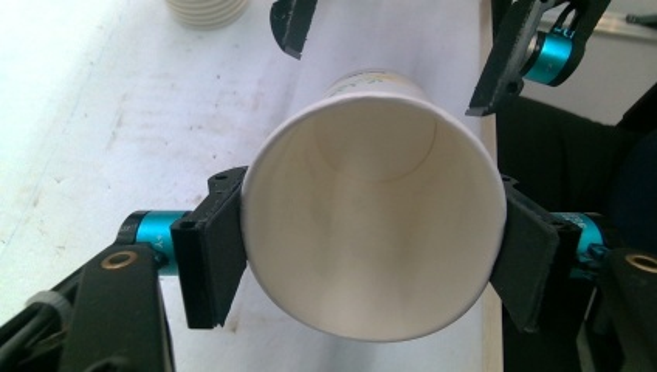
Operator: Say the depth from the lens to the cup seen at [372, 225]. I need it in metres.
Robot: Looks like 0.130 m.
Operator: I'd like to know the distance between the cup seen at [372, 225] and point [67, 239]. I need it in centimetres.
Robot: About 20.6 cm apart.
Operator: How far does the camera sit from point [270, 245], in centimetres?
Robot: The depth is 9.6 cm.
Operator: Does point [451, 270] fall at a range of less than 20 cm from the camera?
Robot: Yes
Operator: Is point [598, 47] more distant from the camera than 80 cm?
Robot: Yes
